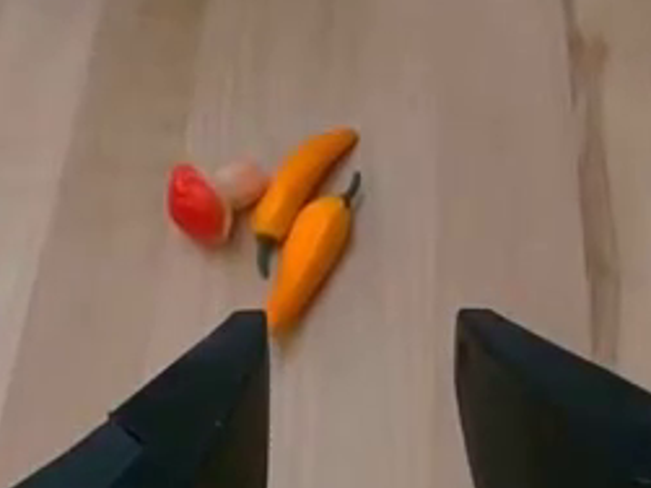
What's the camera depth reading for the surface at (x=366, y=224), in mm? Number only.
285
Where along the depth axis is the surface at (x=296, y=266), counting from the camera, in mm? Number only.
270
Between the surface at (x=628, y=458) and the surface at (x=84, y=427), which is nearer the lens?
surface at (x=628, y=458)
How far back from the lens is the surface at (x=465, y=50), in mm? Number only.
312
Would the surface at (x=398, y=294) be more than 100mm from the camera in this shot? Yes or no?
yes
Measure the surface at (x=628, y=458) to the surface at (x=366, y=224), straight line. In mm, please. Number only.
219
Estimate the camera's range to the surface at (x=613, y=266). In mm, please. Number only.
266
